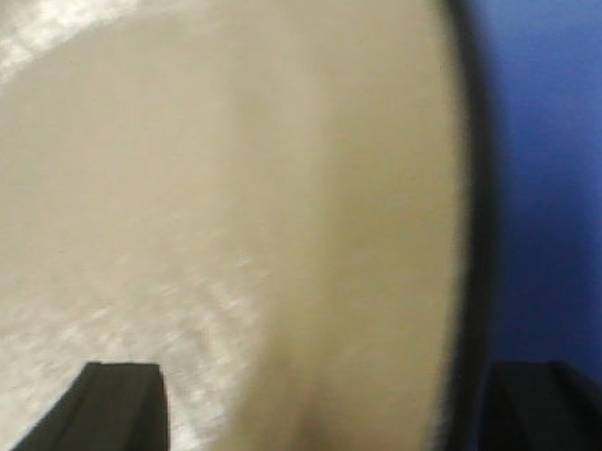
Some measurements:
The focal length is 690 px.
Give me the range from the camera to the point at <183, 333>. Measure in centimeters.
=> Depth: 15.6 cm.
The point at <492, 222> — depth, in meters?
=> Around 0.148 m.
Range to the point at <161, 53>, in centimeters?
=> I'd say 16.9 cm.
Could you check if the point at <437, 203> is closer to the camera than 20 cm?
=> yes
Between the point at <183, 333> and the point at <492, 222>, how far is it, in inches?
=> I'd say 2.8 in.
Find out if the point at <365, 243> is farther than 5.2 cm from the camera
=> yes
